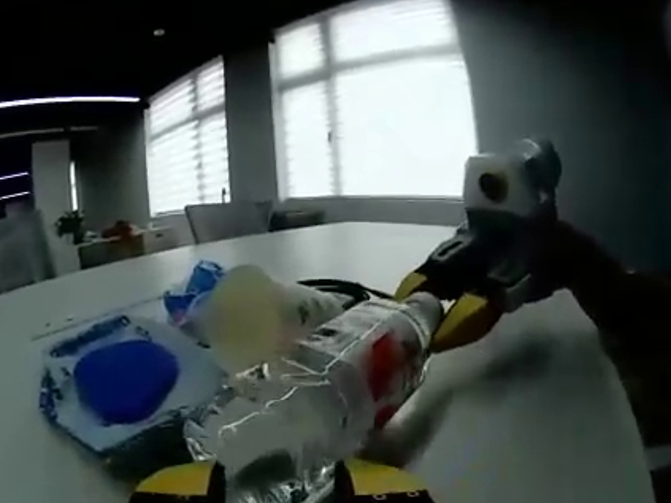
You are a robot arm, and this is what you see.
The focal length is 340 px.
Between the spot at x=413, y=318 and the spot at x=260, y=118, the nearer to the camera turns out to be the spot at x=413, y=318.
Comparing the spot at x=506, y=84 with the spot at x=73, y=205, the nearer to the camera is the spot at x=506, y=84.
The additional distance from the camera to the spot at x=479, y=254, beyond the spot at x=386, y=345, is 11.5 centimeters.
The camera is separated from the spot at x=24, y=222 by 88.8 centimeters.
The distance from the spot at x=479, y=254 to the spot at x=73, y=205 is 688.0 centimeters.
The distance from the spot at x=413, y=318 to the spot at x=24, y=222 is 142.9 centimeters.
